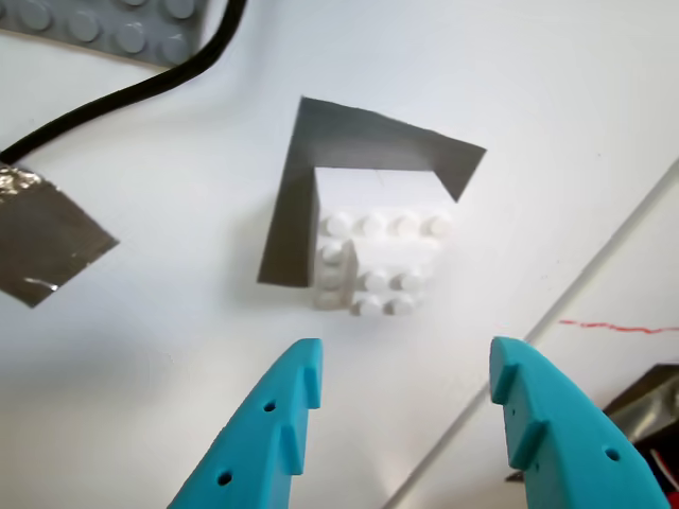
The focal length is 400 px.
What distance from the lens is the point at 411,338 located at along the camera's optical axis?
0.151 m

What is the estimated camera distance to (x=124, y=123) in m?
0.088

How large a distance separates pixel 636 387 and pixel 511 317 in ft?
0.377

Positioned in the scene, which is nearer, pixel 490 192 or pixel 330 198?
pixel 330 198

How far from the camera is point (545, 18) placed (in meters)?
0.089

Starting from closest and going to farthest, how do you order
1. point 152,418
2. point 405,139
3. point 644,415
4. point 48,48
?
point 48,48 < point 405,139 < point 152,418 < point 644,415

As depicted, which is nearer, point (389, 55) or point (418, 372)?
point (389, 55)

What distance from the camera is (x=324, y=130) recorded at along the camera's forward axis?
0.314ft

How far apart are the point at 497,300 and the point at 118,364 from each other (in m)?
0.133

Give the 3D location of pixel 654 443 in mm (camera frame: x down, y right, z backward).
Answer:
(93, 185, -228)

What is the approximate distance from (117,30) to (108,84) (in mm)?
11

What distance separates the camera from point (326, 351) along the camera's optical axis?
14.8cm

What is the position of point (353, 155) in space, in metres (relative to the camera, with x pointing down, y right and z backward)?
(-0.031, 0.007, -0.100)

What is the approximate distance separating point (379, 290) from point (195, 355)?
80mm

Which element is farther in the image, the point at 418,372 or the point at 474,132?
the point at 418,372

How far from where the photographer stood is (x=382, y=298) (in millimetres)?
89

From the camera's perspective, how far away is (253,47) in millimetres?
83

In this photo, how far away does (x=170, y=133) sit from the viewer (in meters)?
0.090

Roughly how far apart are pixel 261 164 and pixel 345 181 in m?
0.021

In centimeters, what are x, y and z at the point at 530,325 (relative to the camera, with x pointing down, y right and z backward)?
(1.8, 7.9, -15.6)

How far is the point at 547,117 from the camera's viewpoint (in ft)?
0.338

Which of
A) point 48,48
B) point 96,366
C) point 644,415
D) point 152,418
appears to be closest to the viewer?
point 48,48
